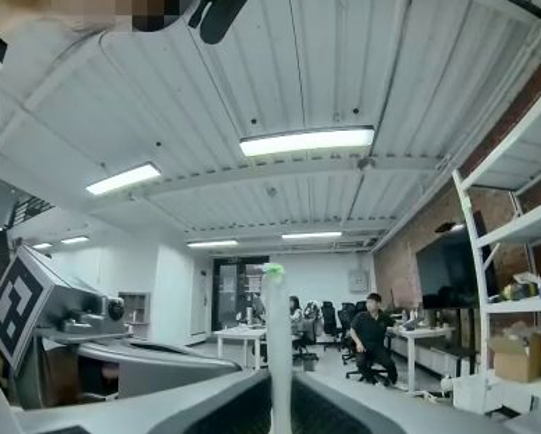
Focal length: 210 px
Input: Okay, how far behind point (124, 117) does point (194, 203) sit (m)?
Output: 1.58 metres.
Input: What is the depth value of point (353, 162) (m)?
Output: 2.39 metres.
Input: How far is point (124, 117) to point (445, 103) (m)?
Output: 3.02 metres.
Input: distance point (195, 102) and point (194, 203)
In m, please.
Output: 1.88 metres.
Input: For this image, determine the depth of point (445, 103). In m, please.
Output: 1.58 metres.
Input: Is point (195, 102) less than 0.9 metres from the camera? Reply YES or NO.
Output: NO.
Input: What is the depth value of point (327, 253) (m)?
Output: 4.38 metres.
